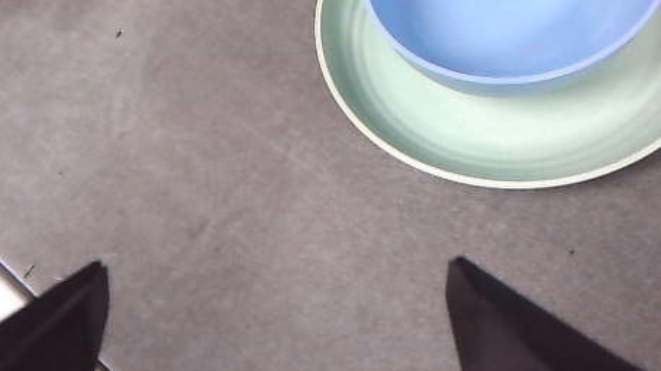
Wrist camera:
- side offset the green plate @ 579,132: 0.146 m to the right
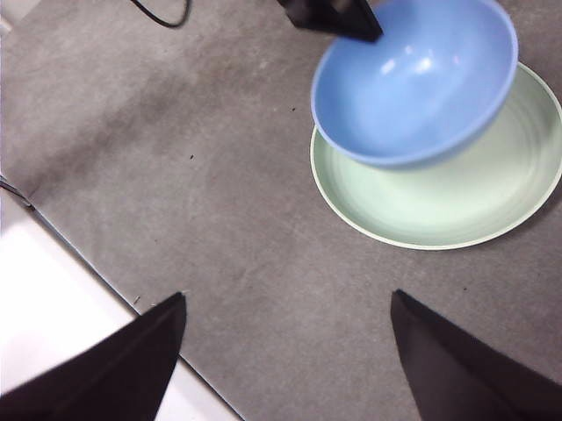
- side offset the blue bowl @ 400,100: 0.089 m to the right
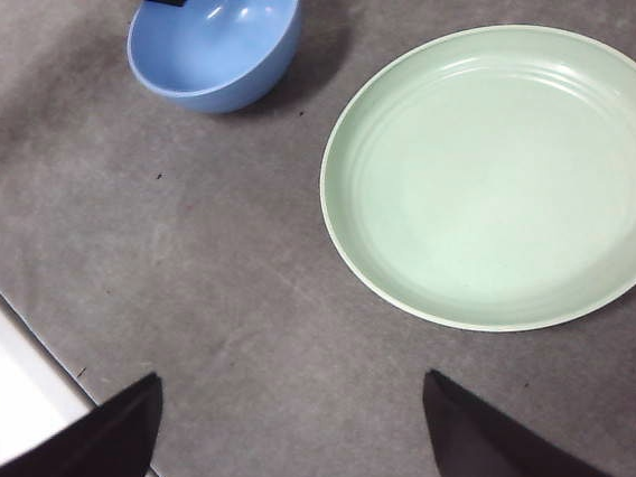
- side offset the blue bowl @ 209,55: 0.069 m to the left
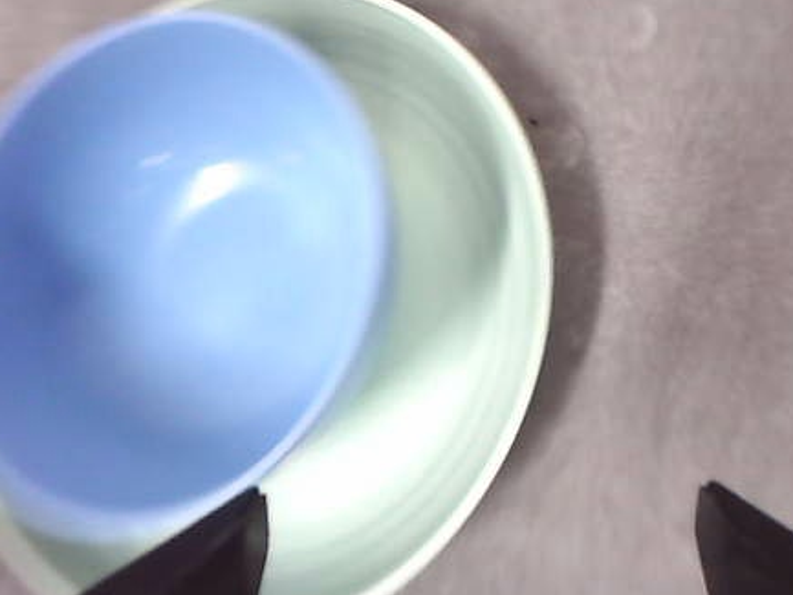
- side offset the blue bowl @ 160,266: 0.110 m to the left
